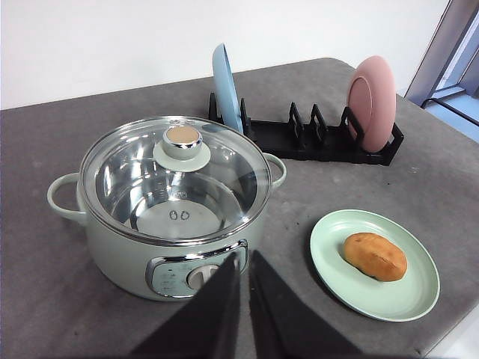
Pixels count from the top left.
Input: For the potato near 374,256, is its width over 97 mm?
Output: No
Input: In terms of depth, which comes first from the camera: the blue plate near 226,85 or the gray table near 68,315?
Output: The blue plate near 226,85 and the gray table near 68,315 differ in depth, and the closer of them is the gray table.
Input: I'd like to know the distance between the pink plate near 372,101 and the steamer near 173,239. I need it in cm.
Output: In the real scene, the pink plate near 372,101 and the steamer near 173,239 are separated by 48 cm, point to point.
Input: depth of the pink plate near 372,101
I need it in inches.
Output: The distance from the camera to the pink plate near 372,101 is 26 in.
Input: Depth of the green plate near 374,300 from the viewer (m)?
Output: The distance from the camera to the green plate near 374,300 is 0.50 m.
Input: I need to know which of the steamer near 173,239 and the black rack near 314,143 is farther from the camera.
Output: Comparing the steamer near 173,239 with the black rack near 314,143, the object at greater depth is the black rack.
